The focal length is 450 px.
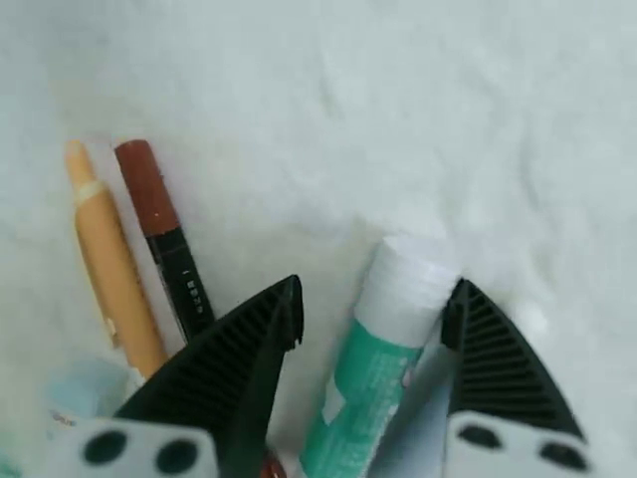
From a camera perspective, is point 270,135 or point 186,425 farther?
point 270,135

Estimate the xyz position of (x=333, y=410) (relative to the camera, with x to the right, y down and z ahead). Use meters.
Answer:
(0.001, 0.050, 0.131)

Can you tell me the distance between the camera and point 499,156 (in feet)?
0.402

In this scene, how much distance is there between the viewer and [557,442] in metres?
0.076

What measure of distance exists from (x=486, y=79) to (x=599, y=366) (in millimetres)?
89

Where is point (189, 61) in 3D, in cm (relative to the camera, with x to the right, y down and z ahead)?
(-4.0, -5.1, 12.9)

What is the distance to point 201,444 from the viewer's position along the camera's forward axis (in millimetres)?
74

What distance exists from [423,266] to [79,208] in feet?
0.336

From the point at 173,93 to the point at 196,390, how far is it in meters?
0.086

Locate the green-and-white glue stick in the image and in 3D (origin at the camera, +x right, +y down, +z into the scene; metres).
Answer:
(388,369), at (0.017, 0.037, 0.127)

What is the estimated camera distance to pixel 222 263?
0.461ft

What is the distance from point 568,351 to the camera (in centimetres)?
13.1

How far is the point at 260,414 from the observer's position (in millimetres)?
102

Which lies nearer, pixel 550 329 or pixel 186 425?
pixel 186 425

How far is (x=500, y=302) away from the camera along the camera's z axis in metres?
0.131

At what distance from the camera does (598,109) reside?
0.117 metres

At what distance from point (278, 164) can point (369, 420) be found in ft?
0.256
